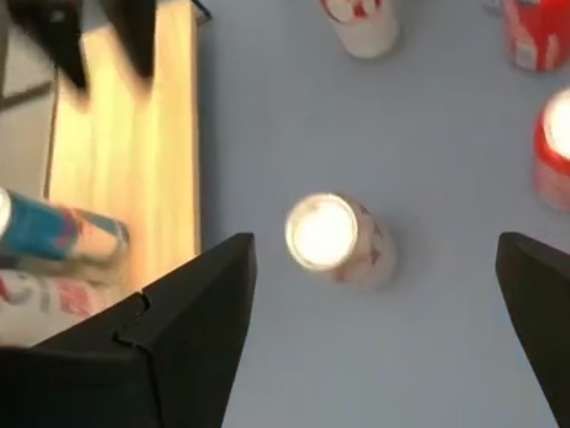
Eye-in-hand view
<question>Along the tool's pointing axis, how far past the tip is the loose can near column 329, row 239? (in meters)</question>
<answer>~0.187 m</answer>
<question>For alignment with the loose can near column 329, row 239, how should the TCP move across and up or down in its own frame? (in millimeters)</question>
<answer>left: 13 mm, down: 96 mm</answer>
